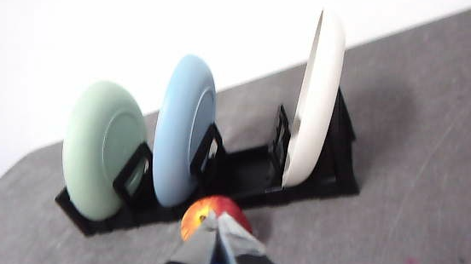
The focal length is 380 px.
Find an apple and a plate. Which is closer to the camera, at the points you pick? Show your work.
Apple: pixel (220, 203), depth ≈ 39.1 cm
Plate: pixel (106, 126), depth ≈ 49.3 cm
Depths: 39.1 < 49.3
Answer: apple
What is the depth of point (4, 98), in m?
0.991
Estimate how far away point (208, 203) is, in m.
0.399
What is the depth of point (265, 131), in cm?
61.6
